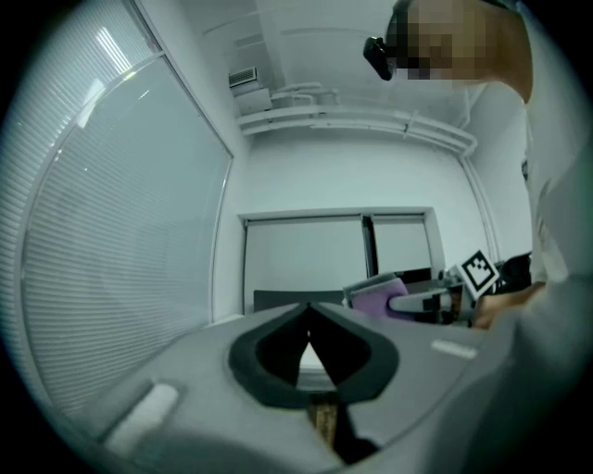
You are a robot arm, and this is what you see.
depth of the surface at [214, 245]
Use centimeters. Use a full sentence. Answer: The depth of the surface at [214, 245] is 115.1 centimeters.
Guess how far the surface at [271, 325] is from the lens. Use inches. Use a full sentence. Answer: In this image, the depth of the surface at [271, 325] is roughly 2.9 inches.
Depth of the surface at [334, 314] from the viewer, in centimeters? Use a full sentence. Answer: The surface at [334, 314] is at a depth of 8.6 centimeters.
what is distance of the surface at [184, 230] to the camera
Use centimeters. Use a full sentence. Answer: The surface at [184, 230] appears at a camera distance of 85.0 centimeters.
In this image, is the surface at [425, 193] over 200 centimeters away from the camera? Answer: No.
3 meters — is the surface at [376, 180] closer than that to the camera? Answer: Yes.
